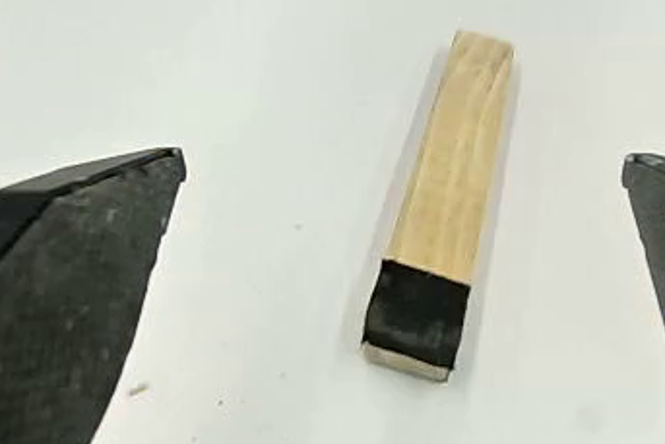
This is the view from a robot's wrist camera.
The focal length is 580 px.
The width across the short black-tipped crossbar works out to 0.025 metres.
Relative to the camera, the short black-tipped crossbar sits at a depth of 0.170 metres.
